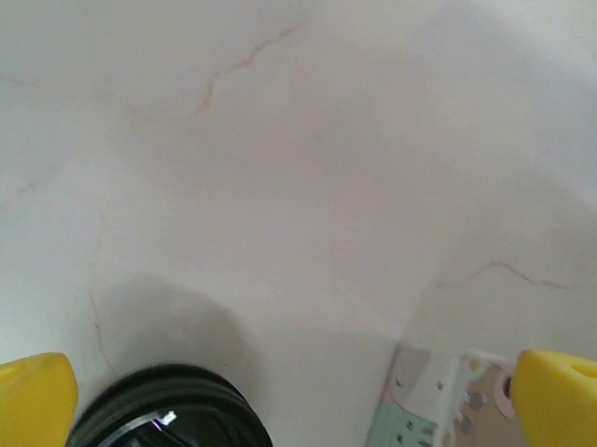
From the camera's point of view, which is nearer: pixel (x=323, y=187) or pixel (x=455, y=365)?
pixel (x=455, y=365)
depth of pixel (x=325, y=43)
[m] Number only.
0.286
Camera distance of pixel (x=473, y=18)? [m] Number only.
0.335
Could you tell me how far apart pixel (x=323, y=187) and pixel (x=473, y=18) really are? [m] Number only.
0.194
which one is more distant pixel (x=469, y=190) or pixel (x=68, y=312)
pixel (x=469, y=190)
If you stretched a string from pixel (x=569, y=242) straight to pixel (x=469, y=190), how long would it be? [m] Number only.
0.096
